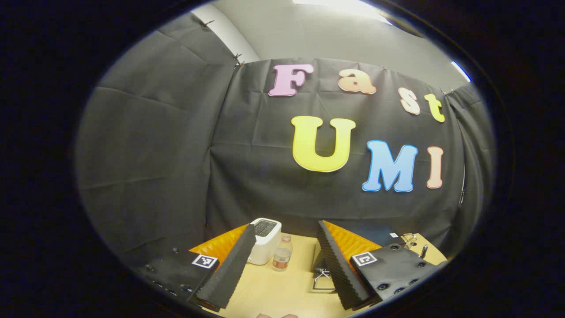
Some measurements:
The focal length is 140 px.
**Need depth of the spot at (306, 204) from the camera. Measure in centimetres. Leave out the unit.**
45

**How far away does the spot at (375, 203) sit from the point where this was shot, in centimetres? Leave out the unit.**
39

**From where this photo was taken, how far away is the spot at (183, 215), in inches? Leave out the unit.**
15

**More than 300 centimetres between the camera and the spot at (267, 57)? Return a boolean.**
False

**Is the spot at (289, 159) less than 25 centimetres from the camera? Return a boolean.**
False

